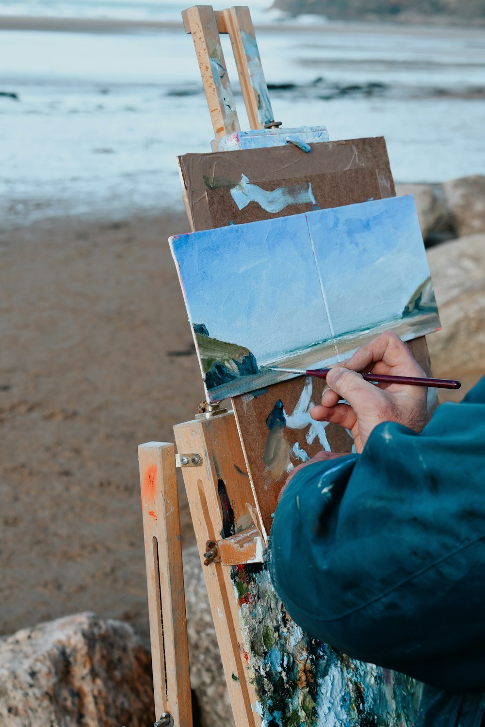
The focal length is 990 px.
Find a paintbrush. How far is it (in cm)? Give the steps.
Position in the image: (378, 377)
Opposite edges: (265, 367), (461, 385)
Size in the image = √((461 − 265)² + (385 − 367)²) = 197 px
True size ≈ 19.9 cm
Depth = focal length × true size ÷ size in the image = 990 × 19.9 ÷ 197 = 100.0 cm
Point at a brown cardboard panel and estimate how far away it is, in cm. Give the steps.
Position in the image: (219, 210)
Opposite edges: (266, 533), (286, 146)
Size in the image = √((286 − 266)² + (533 − 146)²) = 388 px
True size ≈ 43.5 cm
Depth = focal length × true size ÷ size in the image = 990 × 43.5 ÷ 388 = 111.0 cm
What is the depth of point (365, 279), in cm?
120.0
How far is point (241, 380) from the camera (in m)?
1.065
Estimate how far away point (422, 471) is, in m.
0.777
